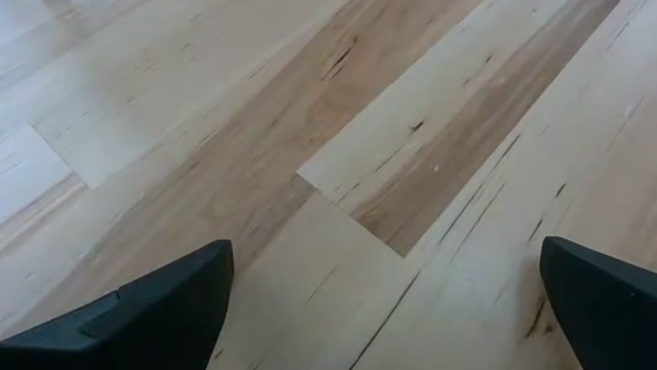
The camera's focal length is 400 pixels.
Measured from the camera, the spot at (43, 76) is 16.1 centimeters away.
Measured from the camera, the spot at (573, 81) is 14.7 centimeters away.
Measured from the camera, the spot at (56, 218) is 13.0 centimeters away.
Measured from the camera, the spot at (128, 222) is 12.8 centimeters away.
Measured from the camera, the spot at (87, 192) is 13.4 centimeters away.
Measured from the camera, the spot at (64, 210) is 13.1 centimeters away.
